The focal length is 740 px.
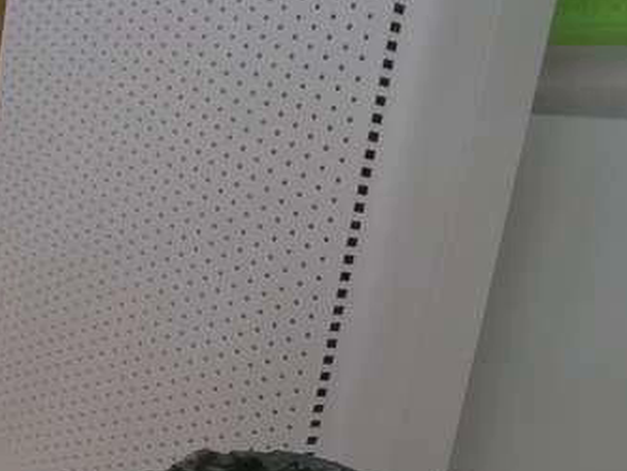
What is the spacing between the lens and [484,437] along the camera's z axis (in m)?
1.002

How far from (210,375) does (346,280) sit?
159 millimetres

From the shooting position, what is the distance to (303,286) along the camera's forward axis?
614mm

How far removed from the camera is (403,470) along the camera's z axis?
70.6 cm

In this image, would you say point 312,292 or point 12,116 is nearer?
point 312,292

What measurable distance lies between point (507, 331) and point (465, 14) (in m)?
0.502

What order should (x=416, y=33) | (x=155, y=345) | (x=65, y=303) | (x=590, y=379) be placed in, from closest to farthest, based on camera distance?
(x=416, y=33) → (x=155, y=345) → (x=65, y=303) → (x=590, y=379)

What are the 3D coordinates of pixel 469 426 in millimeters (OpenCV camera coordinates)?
(212, 263, 1016)

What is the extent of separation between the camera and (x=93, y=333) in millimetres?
748

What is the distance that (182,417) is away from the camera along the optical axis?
2.213ft

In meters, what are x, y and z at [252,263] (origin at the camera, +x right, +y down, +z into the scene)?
(-0.054, 0.026, 0.644)

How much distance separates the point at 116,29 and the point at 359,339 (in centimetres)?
41.0

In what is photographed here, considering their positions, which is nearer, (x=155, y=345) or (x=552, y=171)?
(x=155, y=345)

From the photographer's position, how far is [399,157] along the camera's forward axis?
23.39 inches

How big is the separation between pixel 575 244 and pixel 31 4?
712mm

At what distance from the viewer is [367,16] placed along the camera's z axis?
604 mm

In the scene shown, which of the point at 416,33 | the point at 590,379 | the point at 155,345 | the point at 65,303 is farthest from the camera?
the point at 590,379

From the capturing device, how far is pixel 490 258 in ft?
2.625

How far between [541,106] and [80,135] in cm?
58.3

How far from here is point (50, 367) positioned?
2.566 feet

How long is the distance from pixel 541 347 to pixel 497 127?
36.2cm

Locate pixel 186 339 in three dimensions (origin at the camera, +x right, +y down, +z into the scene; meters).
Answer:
(-0.119, 0.098, 0.679)

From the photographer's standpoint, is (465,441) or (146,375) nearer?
(146,375)
